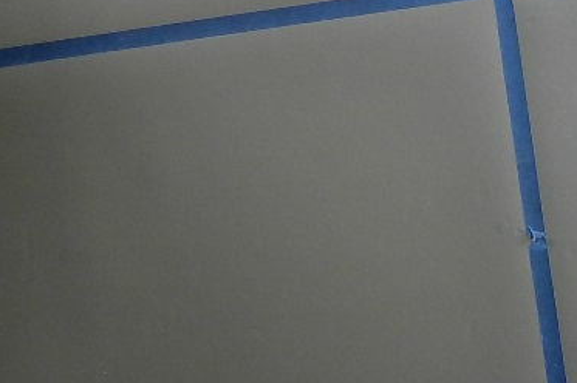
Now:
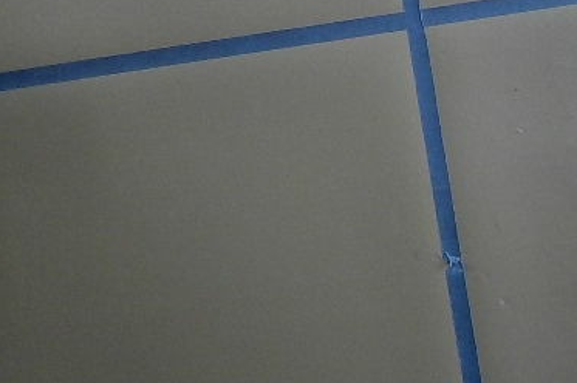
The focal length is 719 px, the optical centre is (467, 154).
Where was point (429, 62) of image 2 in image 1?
[515, 30]
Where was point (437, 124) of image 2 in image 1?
[522, 94]
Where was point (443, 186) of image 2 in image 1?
[527, 158]
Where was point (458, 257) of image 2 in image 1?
[542, 232]
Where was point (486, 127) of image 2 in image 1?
[574, 98]
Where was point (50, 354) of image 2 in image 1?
[133, 317]
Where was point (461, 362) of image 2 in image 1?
[543, 339]
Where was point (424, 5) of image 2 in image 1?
out of view
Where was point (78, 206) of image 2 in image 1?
[161, 171]
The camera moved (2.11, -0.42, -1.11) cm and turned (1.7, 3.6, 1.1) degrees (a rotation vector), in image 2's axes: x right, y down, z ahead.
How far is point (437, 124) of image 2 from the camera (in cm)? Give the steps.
In image 1: (522, 94)
Lens distortion: small
Without the rotation = (522, 94) rotated by (-1.7, -3.6, -1.1) degrees = (476, 115)
Disparity in x = 476 − 437 = 39 px
Pixels from centre = 476 − 467 = 9 px
Depth = (focal length × move right − pixels from centre × move ahead) ÷ disparity = (719 × 2.11 − 9 × (-1.11)) ÷ 39 = (1517.09 − (-9.99)) ÷ 39 = 1527.08 ÷ 39 = 39.2 cm
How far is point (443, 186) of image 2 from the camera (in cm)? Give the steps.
In image 1: (527, 158)
Lens distortion: small
Without the rotation = (527, 158) rotated by (-1.7, -3.6, -1.1) degrees = (482, 179)
Disparity in x = 482 − 443 = 39 px
Pixels from centre = 482 − 467 = 15 px
Depth = (focal length × move right − pixels from centre × move ahead) ÷ disparity = (719 × 2.11 − 15 × (-1.11)) ÷ 39 = (1517.09 − (-16.65)) ÷ 39 = 1533.74 ÷ 39 = 39.3 cm
